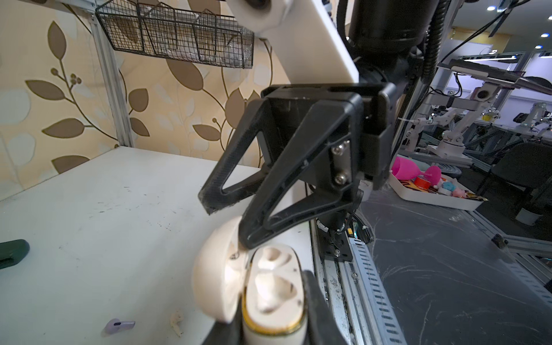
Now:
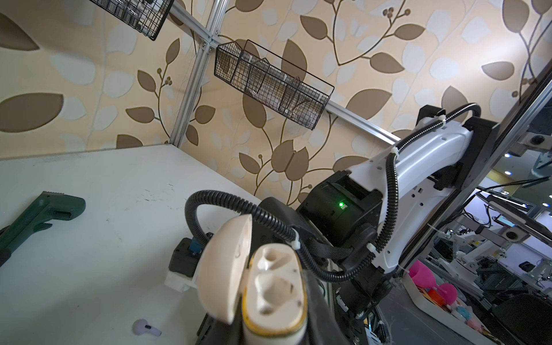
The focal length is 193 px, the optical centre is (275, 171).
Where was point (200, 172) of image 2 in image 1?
[158, 162]
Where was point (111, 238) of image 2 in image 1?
[68, 262]
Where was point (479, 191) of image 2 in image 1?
[440, 62]
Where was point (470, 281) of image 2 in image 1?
[458, 155]
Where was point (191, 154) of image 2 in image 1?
[146, 147]
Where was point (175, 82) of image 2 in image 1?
[85, 77]
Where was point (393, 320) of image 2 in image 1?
[378, 220]
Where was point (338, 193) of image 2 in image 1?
moved
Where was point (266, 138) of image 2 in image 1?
[211, 98]
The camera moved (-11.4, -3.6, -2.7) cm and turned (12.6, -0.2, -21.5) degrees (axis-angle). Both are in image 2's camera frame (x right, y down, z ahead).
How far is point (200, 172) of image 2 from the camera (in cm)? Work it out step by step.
Match in image 1: (158, 162)
Lens distortion: small
With the camera's turn undone = (158, 162) rotated by (-12.6, 0.2, 21.5) degrees = (164, 162)
Shift in x = 164 − 200 = -36 px
Pixels from centre = 164 − 275 = -111 px
Depth = (focal length × move right − pixels from centre × move ahead) / shift = (193 × (-11.4) − (-111) × (-2.7)) / (-36) = (-2200.2 − 299.7) / (-36) = -2499.9 / (-36) = 69.4 cm
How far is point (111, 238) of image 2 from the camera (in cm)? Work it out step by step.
Match in image 1: (68, 262)
Lens distortion: small, but non-square pixels can throw off triangulation
Estimated depth ≈ 33.6 cm
